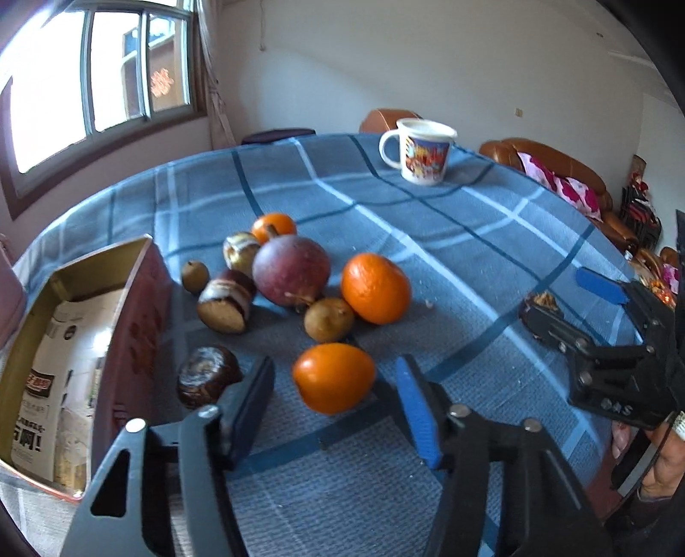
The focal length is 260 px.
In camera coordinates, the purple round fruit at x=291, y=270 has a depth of 15.1 cm.
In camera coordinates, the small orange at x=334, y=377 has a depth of 10.9 cm.
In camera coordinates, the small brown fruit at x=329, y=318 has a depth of 14.7 cm.
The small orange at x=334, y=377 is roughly 3.8 cm across.
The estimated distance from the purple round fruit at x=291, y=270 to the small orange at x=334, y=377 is 7.0 cm.
